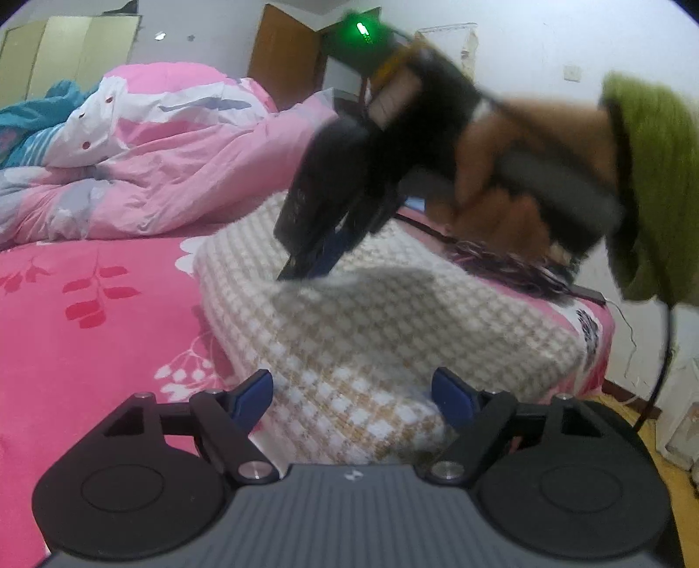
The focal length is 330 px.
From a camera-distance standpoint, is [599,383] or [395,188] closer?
[395,188]

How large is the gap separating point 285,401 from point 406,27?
2.463 meters

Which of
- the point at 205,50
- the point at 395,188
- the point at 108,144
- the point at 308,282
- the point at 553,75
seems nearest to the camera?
the point at 395,188

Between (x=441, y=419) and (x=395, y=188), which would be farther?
(x=395, y=188)

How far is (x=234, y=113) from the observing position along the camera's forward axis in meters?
0.708

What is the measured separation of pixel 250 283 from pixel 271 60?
9.070 ft

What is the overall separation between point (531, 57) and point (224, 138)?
1.558m

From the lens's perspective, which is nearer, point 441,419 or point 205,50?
point 441,419

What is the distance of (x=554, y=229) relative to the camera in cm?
13.1

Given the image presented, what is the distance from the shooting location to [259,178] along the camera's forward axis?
0.633 meters

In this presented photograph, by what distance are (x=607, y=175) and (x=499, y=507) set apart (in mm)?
149

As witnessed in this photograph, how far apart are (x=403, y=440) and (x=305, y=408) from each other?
0.047 meters

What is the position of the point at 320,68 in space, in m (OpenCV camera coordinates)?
(-0.305, -2.187, 2.519)

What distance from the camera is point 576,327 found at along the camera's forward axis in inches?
17.60

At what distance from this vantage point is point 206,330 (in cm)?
28.4

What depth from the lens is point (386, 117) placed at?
129mm

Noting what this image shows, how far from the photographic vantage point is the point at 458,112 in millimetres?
128

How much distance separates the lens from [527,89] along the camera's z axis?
1.202 meters

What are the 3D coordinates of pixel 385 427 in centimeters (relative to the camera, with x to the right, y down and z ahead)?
(1.3, 5.1, 12.1)

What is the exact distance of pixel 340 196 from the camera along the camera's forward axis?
0.155 metres

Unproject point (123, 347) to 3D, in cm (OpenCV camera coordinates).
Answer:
(-19.7, 4.2, 22.8)

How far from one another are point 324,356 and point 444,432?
6.7cm

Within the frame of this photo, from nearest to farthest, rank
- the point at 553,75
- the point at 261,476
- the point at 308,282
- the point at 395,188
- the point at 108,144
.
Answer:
the point at 261,476 < the point at 395,188 < the point at 308,282 < the point at 108,144 < the point at 553,75
